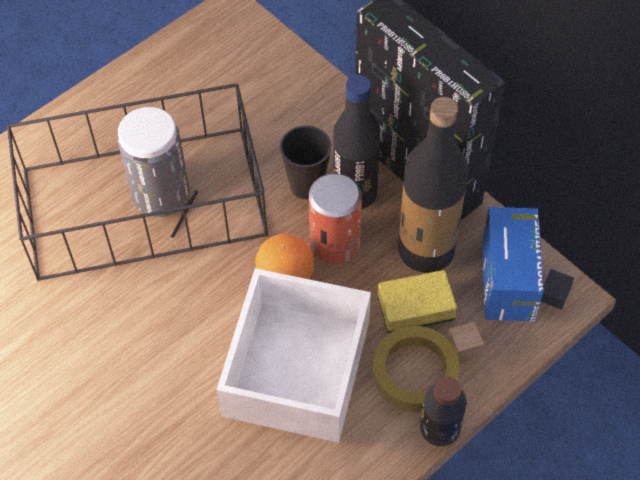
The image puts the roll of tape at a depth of 1.5 meters.
